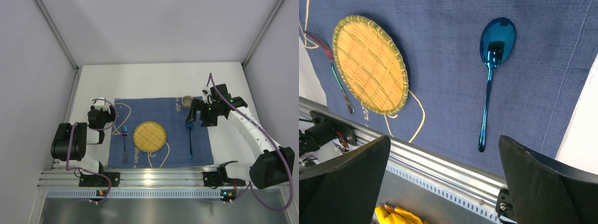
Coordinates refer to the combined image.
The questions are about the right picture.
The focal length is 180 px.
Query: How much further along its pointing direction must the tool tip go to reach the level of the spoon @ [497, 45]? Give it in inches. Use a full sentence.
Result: The along-axis distance from the fingertips to the spoon @ [497, 45] works out to 4.6 inches.
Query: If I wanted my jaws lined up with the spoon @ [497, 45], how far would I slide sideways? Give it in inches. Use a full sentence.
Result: The left/right gap between the gripper fingers and the spoon @ [497, 45] measures 2.4 inches to the right.
